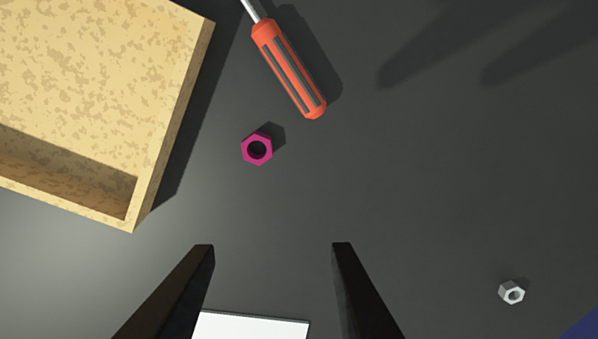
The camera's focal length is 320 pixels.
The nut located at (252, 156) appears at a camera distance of 182 millimeters.
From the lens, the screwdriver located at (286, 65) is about 157 millimeters away.
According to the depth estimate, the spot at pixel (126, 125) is 176 millimeters from the camera.
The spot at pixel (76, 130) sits 176 millimeters from the camera.
